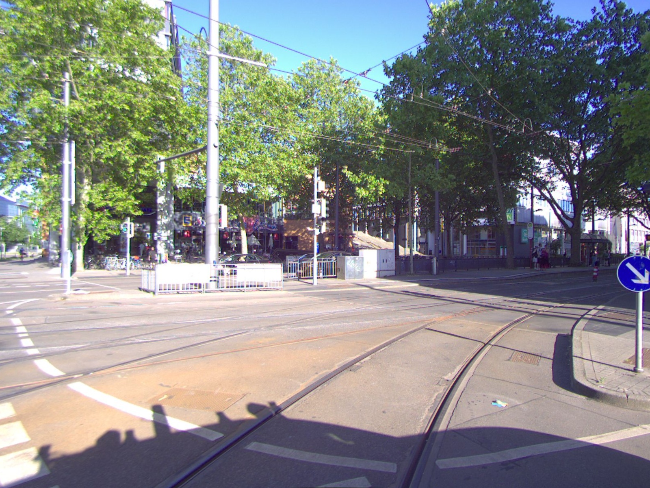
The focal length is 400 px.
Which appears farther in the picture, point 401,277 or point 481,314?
point 401,277

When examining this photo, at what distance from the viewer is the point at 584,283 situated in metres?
16.8

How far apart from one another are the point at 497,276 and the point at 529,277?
5.14ft

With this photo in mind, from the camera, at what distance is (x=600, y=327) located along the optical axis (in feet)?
23.9

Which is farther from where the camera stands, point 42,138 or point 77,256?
point 77,256

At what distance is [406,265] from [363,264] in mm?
4116

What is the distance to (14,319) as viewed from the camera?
839 cm

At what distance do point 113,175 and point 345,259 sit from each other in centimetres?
2271

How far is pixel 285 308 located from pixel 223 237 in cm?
5620

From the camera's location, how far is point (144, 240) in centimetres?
5135

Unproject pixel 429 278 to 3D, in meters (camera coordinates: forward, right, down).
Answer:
(18.38, 4.84, 1.53)

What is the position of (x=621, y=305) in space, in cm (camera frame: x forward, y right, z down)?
(988, 752, 150)

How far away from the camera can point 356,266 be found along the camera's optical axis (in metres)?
19.7

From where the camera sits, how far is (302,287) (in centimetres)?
1460

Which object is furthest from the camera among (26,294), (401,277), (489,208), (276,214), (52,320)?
(276,214)

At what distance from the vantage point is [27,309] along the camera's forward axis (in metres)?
9.67

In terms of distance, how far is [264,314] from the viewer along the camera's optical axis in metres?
8.83

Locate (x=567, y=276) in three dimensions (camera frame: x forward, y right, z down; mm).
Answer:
(21316, 13187, 1686)

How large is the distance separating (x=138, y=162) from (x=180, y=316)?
26.2m

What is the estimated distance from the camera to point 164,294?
41.0 ft

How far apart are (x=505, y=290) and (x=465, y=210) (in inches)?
1667

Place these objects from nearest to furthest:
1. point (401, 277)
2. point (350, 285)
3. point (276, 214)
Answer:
point (350, 285), point (401, 277), point (276, 214)

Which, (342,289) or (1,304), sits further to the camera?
(342,289)
